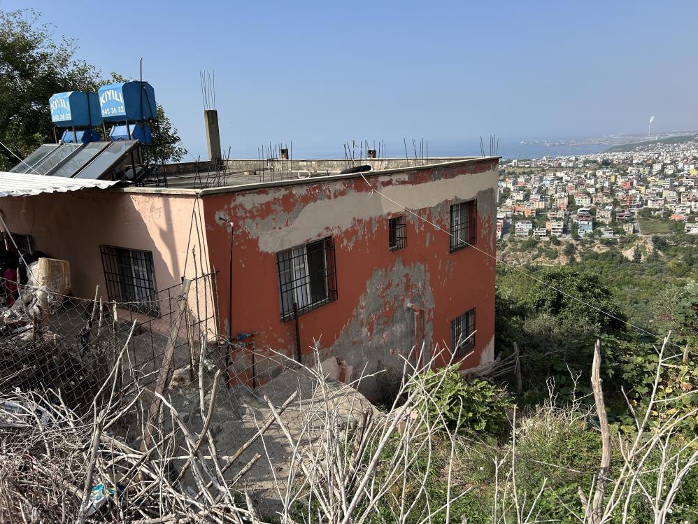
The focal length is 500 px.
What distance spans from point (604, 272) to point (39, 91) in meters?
45.1

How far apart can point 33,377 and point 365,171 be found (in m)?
7.09

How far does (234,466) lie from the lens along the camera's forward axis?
6.85 meters

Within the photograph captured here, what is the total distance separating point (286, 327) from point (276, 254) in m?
1.42

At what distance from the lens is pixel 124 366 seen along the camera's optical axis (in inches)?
324

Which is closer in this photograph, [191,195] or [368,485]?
[368,485]

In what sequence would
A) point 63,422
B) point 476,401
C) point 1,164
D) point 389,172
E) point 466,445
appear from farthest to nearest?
1. point 1,164
2. point 389,172
3. point 476,401
4. point 466,445
5. point 63,422

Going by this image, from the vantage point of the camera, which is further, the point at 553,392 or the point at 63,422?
the point at 553,392

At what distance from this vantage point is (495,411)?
9.10m

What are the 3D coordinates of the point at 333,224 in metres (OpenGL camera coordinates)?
(-0.31, 0.75, -9.95)

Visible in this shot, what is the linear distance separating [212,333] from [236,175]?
26.4 ft

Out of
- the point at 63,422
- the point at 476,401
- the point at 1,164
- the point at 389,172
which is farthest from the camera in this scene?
the point at 1,164

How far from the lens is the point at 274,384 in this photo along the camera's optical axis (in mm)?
9084

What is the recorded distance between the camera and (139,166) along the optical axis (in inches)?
422

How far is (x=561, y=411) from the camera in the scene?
927cm

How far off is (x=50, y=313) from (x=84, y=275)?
5.76ft

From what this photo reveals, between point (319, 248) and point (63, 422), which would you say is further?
point (319, 248)

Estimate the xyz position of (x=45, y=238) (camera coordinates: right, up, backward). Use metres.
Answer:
(-6.50, 0.51, -10.74)

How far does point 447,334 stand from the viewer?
1384 centimetres

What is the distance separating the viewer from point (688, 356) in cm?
1231

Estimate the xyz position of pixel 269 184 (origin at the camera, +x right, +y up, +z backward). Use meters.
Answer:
(-1.35, 1.32, -8.51)

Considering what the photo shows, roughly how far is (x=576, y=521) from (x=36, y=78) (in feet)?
68.4

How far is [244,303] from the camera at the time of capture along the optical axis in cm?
859
